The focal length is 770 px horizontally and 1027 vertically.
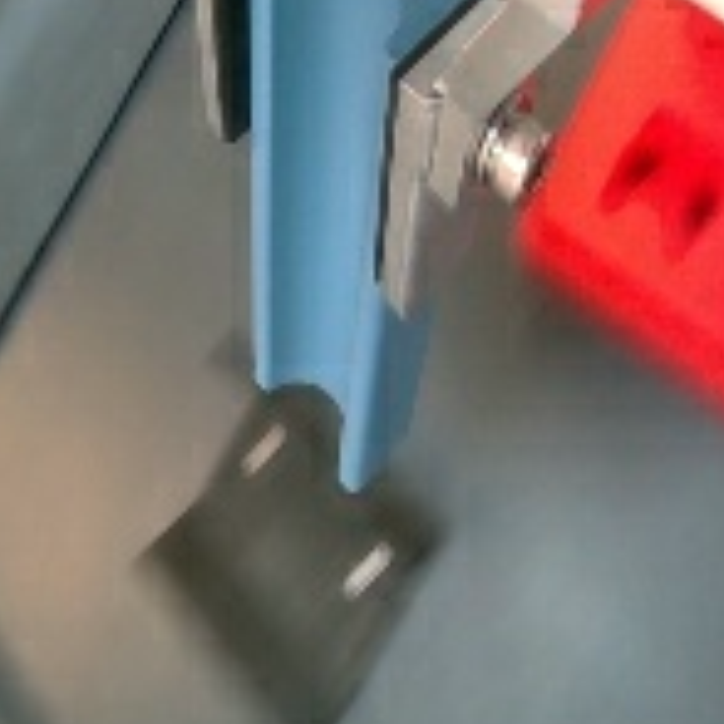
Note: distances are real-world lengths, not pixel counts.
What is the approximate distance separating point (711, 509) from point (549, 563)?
0.08 m

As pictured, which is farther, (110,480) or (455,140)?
(110,480)

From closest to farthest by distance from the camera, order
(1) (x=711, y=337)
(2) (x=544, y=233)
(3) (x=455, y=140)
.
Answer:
(3) (x=455, y=140) < (1) (x=711, y=337) < (2) (x=544, y=233)

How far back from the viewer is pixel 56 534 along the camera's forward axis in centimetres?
46.8

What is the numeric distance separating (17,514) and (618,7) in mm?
420

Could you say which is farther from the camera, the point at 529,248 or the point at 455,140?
the point at 529,248

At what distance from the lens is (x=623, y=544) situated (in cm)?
38.6

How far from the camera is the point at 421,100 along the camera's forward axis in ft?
0.36

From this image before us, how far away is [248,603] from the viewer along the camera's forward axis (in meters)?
0.42

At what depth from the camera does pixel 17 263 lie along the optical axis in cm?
48.3

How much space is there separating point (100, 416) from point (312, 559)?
15.5 cm

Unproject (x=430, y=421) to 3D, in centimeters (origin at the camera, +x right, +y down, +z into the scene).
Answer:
(3.6, 2.3, 41.6)

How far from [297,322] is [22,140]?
36.0cm

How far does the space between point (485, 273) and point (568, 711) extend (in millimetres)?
169

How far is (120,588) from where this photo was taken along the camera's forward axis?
45.3 cm

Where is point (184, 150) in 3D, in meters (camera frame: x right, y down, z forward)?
(-0.111, -0.100, 0.472)

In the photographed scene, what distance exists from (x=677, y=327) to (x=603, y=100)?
8.4 centimetres

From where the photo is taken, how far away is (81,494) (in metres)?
0.47

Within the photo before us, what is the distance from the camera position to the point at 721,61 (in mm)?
348

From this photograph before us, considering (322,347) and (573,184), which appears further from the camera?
(573,184)

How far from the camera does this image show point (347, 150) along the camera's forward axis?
0.15 metres

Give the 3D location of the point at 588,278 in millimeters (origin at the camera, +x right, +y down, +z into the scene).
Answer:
(104, -29, 364)

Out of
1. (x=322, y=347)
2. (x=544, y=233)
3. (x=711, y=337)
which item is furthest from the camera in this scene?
(x=544, y=233)
